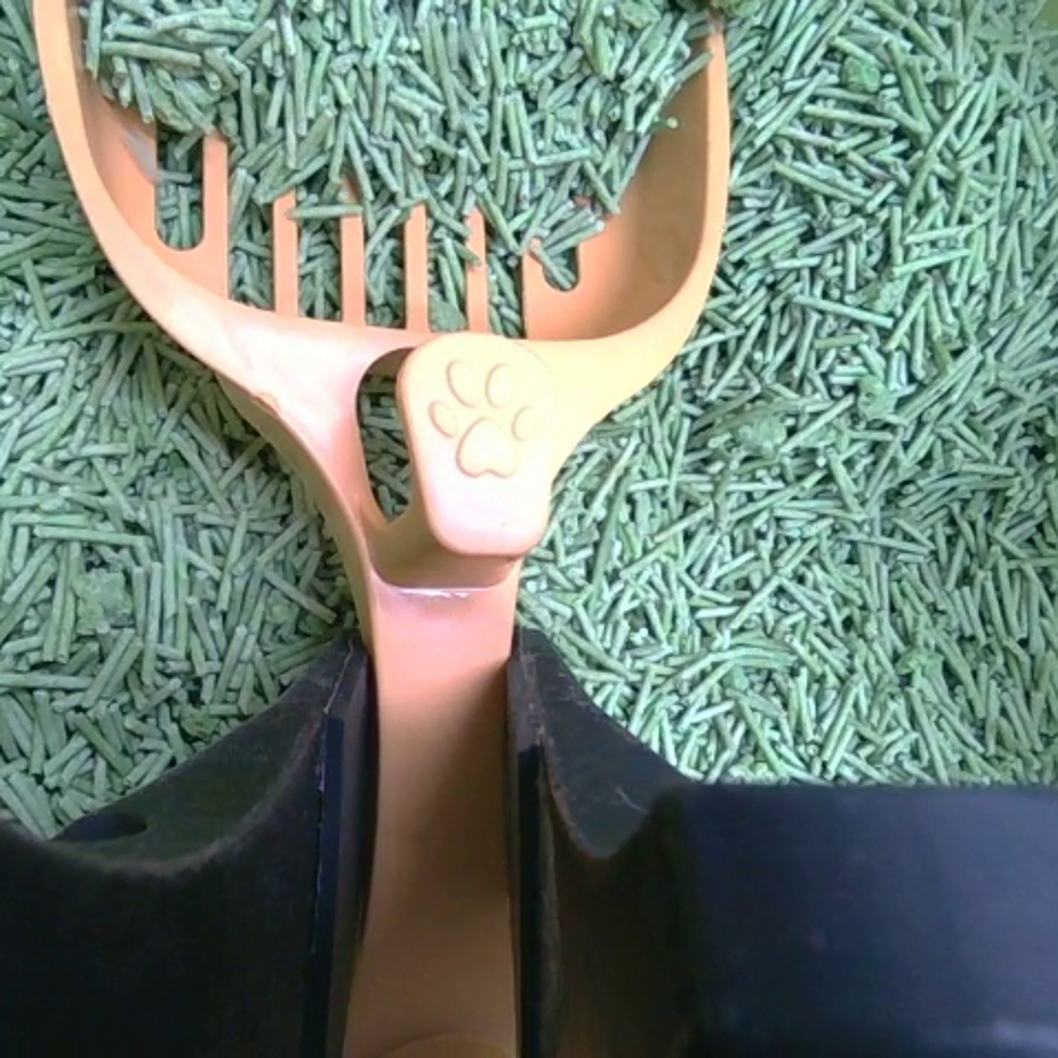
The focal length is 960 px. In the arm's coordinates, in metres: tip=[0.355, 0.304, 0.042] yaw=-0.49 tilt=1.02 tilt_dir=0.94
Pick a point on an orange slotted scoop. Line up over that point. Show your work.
Orange slotted scoop: pixel (505, 397)
Spot straight below the gripper: (440, 651)
Error right in the image ≈ 0.001 m
Error up in the image ≈ 0.030 m
Image right, in the arm's axes = (cos(yaw), sin(yaw)) = (cos(-0.49), sin(-0.49)) = (0.882, -0.471)
Image up, in the arm's axes = (-sin(yaw), cos(yaw)) = (0.471, 0.882)
Move = error right * image right + error up * image up = 0.001 * (0.882, -0.471) + 0.030 * (0.471, 0.882) = (0.015, 0.026) m
Target = tip + move = (0.355, 0.304) + (0.015, 0.026) = (0.370, 0.330) m
Length of the move = sqrt(0.015^2 + 0.026^2) = 0.030 m
Already lined up (within 0.02 m)? 0.030 >= 0.02, so no
